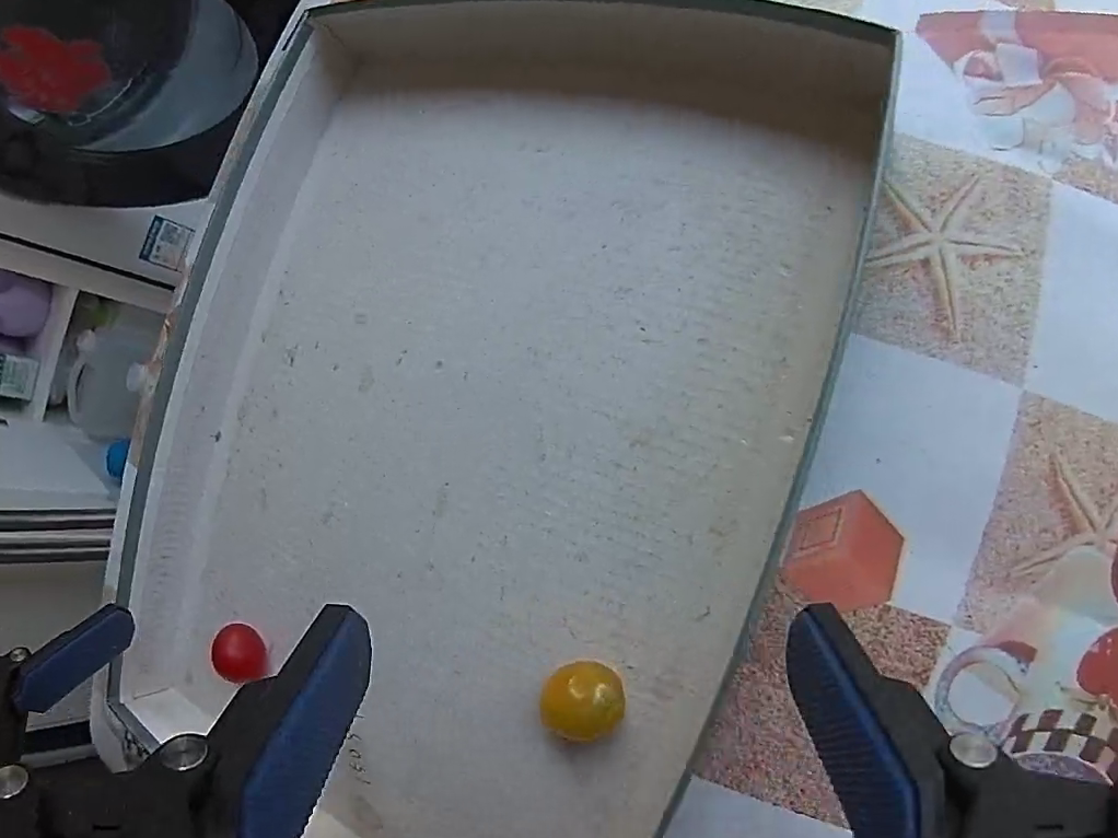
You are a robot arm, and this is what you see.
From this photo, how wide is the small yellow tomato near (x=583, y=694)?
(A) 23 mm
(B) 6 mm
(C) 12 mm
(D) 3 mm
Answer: A
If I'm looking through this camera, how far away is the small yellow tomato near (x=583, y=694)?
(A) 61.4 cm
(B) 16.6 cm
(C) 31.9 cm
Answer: B
